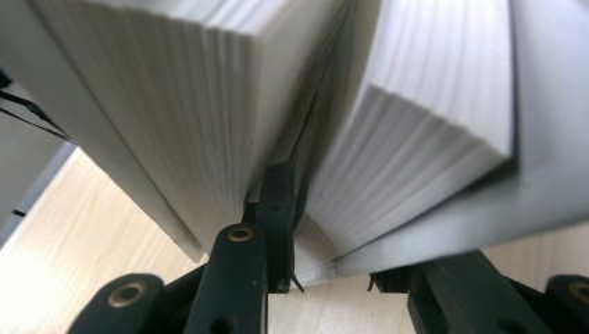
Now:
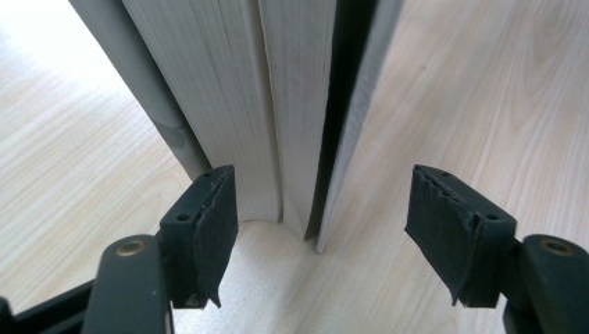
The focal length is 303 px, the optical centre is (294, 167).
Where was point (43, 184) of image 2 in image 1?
hidden
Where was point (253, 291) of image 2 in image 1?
out of view
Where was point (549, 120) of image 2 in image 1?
out of view
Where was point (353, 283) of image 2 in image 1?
out of view
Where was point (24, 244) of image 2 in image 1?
out of view
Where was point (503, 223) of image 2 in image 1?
on the gripper
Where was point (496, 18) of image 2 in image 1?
out of view
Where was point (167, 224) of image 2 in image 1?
on the gripper
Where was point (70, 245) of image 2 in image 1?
out of view
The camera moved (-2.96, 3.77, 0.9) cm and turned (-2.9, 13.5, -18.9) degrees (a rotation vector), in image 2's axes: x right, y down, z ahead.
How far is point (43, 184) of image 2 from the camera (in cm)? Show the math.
Same point in image 1: hidden, so can't triangulate
Depth ≈ 19.9 cm
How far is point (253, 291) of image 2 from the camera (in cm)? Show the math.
Same point in image 1: out of view, so can't triangulate
Depth ≈ 17.0 cm
